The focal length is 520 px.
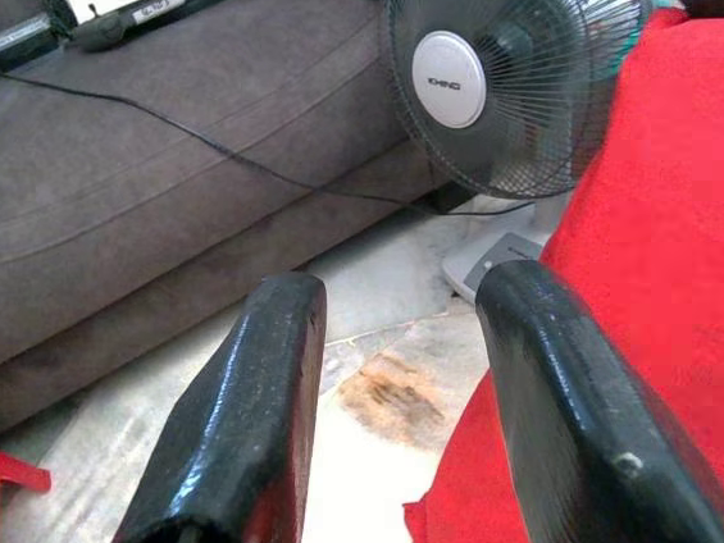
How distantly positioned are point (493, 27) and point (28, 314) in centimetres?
64.7

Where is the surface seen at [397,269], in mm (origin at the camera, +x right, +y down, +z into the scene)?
(65, -3, 952)

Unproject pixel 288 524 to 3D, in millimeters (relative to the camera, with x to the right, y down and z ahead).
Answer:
(-9, 30, 63)

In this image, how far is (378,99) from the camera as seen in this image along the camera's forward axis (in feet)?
2.440

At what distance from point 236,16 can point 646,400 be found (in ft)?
2.667

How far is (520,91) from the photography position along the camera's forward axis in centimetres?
51.6

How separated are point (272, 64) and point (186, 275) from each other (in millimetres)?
329

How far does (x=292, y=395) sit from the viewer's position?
63 millimetres

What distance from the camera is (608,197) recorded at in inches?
13.86

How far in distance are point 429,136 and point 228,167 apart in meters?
0.267

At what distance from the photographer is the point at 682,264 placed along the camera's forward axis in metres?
0.307

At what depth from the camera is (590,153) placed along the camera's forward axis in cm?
53.5

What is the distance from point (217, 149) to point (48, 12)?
0.447 meters

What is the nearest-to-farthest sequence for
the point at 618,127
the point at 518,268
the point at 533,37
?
the point at 518,268 < the point at 618,127 < the point at 533,37

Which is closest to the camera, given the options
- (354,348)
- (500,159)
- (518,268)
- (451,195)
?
(518,268)

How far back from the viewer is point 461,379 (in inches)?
30.16

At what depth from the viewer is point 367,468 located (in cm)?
70.6

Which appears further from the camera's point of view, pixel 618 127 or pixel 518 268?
pixel 618 127

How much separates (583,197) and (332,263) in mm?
662

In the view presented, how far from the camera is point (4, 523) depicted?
0.772m

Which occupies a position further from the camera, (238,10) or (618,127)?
(238,10)

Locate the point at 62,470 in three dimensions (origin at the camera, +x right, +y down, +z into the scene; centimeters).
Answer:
(-46.0, 30.6, 81.2)
